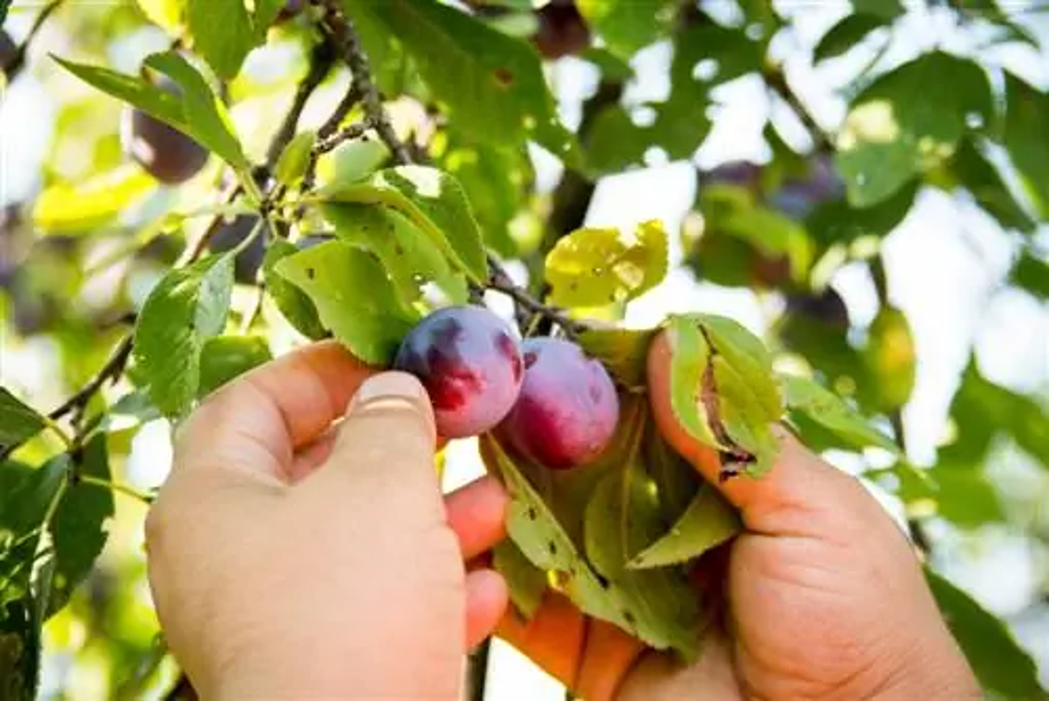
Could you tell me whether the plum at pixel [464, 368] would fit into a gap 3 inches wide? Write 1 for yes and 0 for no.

1

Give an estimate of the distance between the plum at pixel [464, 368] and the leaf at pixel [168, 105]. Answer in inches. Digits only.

4.6

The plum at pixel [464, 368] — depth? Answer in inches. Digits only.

25.2

